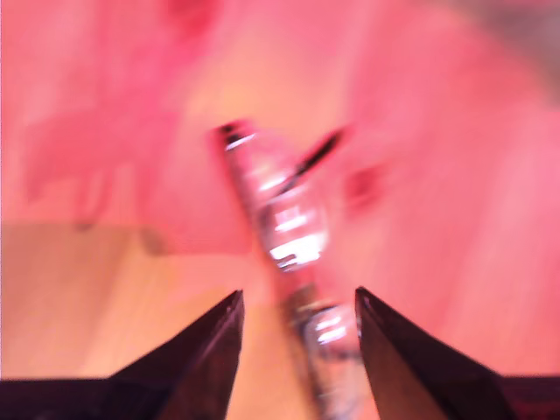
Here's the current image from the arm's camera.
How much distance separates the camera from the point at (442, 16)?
16cm

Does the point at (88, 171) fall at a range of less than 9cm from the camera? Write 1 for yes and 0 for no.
0

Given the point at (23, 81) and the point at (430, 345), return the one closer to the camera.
the point at (430, 345)

